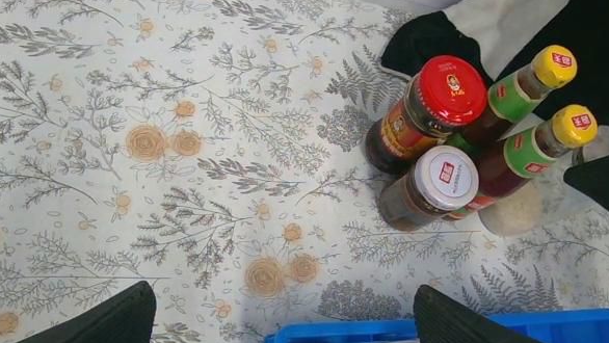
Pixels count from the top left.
### Can you estimate how wide the white-lidded jar @ (434, 188) actually is?
Options: 0.04 metres | 0.06 metres
0.06 metres

### Verify: width of the red-lidded jar @ (441, 104) > 0.023 metres?
Options: Yes | No
Yes

### What is the length of the red-lidded jar @ (441, 104) at its widest or tallest, whichever is longer?
Options: 0.14 metres | 0.07 metres | 0.61 metres | 0.29 metres
0.14 metres

### What would the white-lidded jar @ (434, 188) measure tip to tip?
Options: 0.16 metres | 0.10 metres
0.10 metres

### I want to know how far the red-lidded jar @ (441, 104) is from the camera.
Options: 0.38 metres | 0.65 metres | 0.23 metres
0.38 metres

